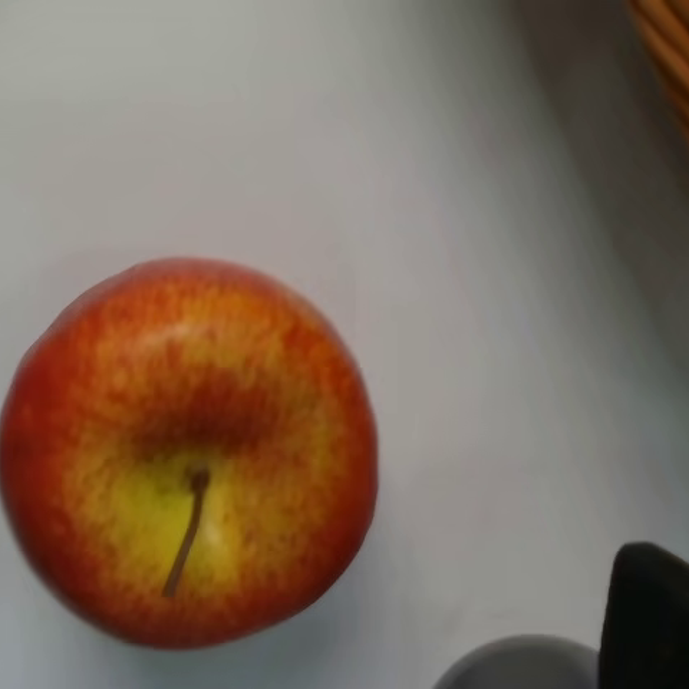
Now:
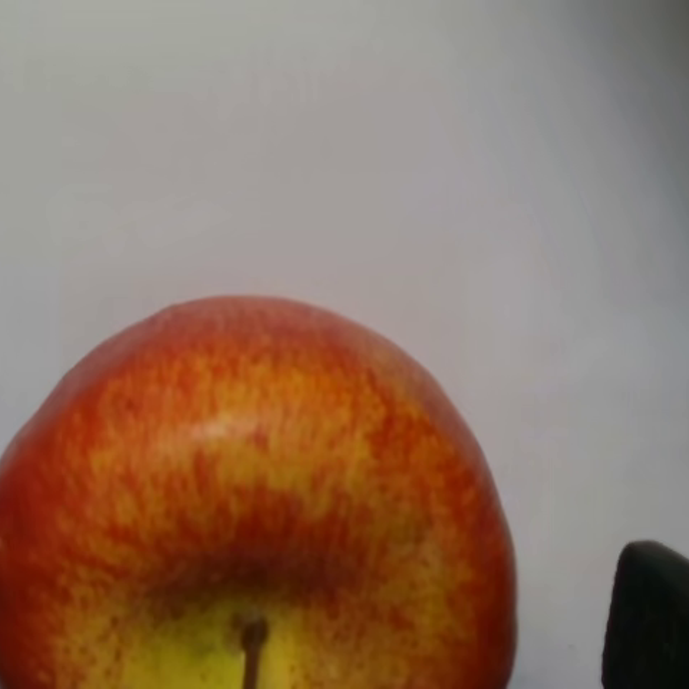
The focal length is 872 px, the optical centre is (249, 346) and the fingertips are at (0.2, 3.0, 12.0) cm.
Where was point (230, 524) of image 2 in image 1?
[189, 390]
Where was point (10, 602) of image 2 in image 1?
[33, 449]
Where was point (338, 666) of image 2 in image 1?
[256, 496]
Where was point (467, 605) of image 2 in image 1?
[343, 451]
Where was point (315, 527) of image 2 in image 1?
[245, 394]
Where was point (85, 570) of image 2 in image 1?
[90, 422]
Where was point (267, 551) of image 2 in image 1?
[213, 411]
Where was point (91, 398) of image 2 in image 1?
[95, 311]
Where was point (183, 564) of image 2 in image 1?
[156, 419]
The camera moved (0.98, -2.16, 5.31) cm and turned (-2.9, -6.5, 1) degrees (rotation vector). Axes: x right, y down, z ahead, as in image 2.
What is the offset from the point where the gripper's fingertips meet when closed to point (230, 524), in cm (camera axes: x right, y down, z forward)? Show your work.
Match in image 1: (189, 390)
Lens distortion: small
With the camera's turn undone = (189, 390) rotated by (2.9, 6.5, -1) degrees = (288, 346)
Disparity in y = 346 - 524 = -178 px
Pixels from centre = 346 - 346 = 0 px
Depth = (focal length · move down - pixels from centre · move ahead) / disparity = (872 · (-2.16) - 0 · 5.31) / (-178) = (-1883.52 - 0) / (-178) = -1883.52 / (-178) = 10.6 cm
Right of the camera = (x - centre x) · depth / focal length = (230 - 249) · 10.6 / 872 = -0.2 cm
Down from the camera = (y - centre y) · depth / focal length = (524 - 346) · 10.6 / 872 = 2.2 cm
From the fingertips = (right, down, depth) - fingertips = (-0.2, 2.2, 10.6) - (0.2, 3.0, 12.0) = (-0.4, -0.8, -1.4) cm
Is that point where the fingertips would close? maybe
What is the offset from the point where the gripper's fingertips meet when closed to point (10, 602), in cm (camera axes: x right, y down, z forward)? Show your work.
Match in image 1: (33, 449)
Lens distortion: small
With the camera's turn undone = (33, 449) rotated by (2.9, 6.5, -1) degrees = (138, 406)
Disparity in y = 406 - 602 = -196 px
Pixels from centre = 406 - 346 = 60 px
Depth = (focal length · move down - pixels from centre · move ahead) / disparity = (872 · (-2.16) - 60 · 5.31) / (-196) = (-1883.52 - 318.6) / (-196) = -2202.12 / (-196) = 11.2 cm
Right of the camera = (x - centre x) · depth / focal length = (10 - 249) · 11.2 / 872 = -3.1 cm
Down from the camera = (y - centre y) · depth / focal length = (602 - 346) · 11.2 / 872 = 3.3 cm
From the fingertips = (right, down, depth) - fingertips = (-3.1, 3.3, 11.2) - (0.2, 3.0, 12.0) = (-3.3, 0.3, -0.8) cm
Is that point where the fingertips would close? maybe
